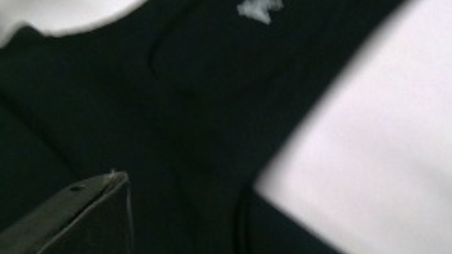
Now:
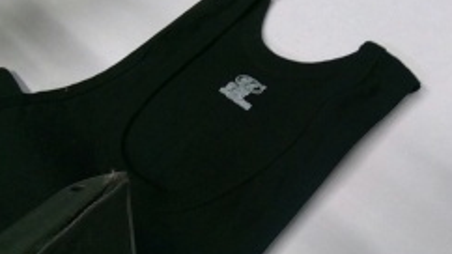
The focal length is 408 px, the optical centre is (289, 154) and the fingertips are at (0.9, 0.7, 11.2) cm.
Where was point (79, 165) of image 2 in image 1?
[112, 84]
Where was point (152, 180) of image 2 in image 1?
[181, 88]
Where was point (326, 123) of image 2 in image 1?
[343, 17]
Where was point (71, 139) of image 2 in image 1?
[100, 66]
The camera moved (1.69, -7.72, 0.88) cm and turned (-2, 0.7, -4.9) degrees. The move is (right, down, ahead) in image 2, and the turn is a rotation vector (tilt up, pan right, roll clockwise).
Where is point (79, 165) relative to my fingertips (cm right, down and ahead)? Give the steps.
Match in image 1: (112, 84)
Lens distortion: small
Without the rotation = (112, 84) rotated by (2, -0.7, 4.9) degrees = (112, 54)
Shift in y = 54 - 165 = -111 px
Pixels from centre = 54 - 154 = -100 px
Depth = (focal length * move down - pixels from centre * move ahead) / shift = (408 * (-7.72) - (-100) * 0.88) / (-111) = (-3149.76 - (-88)) / (-111) = -3061.76 / (-111) = 27.6 cm
Right of the camera = (x - centre x) * depth / focal length = (79 - 289) * 27.6 / 408 = -14.2 cm
Down from the camera = (y - centre y) * depth / focal length = (165 - 154) * 27.6 / 408 = 0.7 cm
From the fingertips = (right, down, depth) - fingertips = (-14.2, 0.7, 27.6) - (0.9, 0.7, 11.2) = (-15.1, 0.0, 16.4) cm
Is that point where the fingertips would close? no
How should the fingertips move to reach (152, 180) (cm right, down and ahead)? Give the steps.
Match in image 1: (181, 88)
Lens distortion: small
Without the rotation = (181, 88) rotated by (2, -0.7, 4.9) degrees = (182, 64)
Shift in y = 64 - 180 = -116 px
Pixels from centre = 64 - 154 = -90 px
Depth = (focal length * move down - pixels from centre * move ahead) / shift = (408 * (-7.72) - (-90) * 0.88) / (-116) = (-3149.76 - (-79.2)) / (-116) = -3070.56 / (-116) = 26.5 cm
Right of the camera = (x - centre x) * depth / focal length = (152 - 289) * 26.5 / 408 = -8.9 cm
Down from the camera = (y - centre y) * depth / focal length = (180 - 154) * 26.5 / 408 = 1.7 cm
From the fingertips = (right, down, depth) - fingertips = (-8.9, 1.7, 26.5) - (0.9, 0.7, 11.2) = (-9.8, 1.0, 15.3) cm
Is that point where the fingertips would close? no
